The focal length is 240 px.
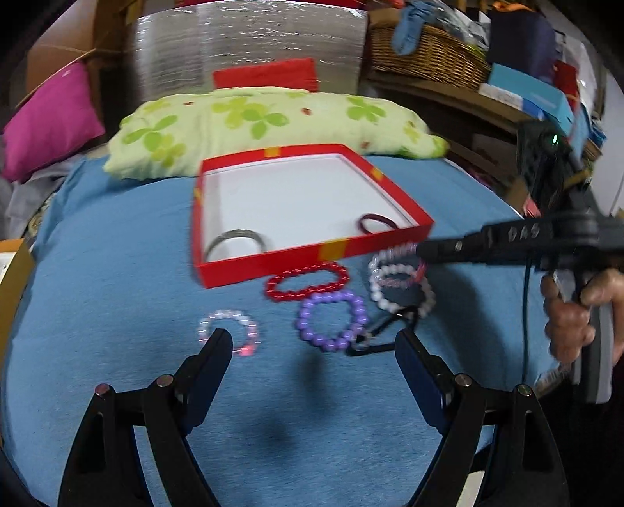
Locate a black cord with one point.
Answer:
[374,339]

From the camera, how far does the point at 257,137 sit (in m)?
0.39

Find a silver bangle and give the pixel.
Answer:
(234, 238)

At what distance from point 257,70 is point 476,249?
97.6 centimetres

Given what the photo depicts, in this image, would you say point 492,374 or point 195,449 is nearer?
point 195,449

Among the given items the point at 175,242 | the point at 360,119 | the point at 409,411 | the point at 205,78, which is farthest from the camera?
the point at 205,78

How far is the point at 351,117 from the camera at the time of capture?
1.371 feet

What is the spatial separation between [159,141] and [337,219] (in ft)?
1.12

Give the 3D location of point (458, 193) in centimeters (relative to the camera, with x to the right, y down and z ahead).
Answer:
(30.4, -15.3, 41.0)

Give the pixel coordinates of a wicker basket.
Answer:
(425,55)

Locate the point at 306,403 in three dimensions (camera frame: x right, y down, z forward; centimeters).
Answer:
(-0.4, 9.4, 14.8)

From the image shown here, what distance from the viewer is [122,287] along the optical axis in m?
0.20

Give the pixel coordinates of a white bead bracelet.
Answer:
(402, 287)

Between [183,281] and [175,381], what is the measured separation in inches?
6.44

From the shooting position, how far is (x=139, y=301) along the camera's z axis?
0.19m

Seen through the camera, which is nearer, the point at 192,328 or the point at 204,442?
the point at 204,442

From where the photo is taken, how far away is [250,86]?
697 millimetres

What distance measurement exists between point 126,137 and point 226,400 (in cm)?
47.6

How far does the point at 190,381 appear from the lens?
69 mm

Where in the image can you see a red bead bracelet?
[306,281]

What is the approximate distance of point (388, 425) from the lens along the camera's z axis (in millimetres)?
138

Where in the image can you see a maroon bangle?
[376,222]

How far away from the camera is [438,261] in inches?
6.86
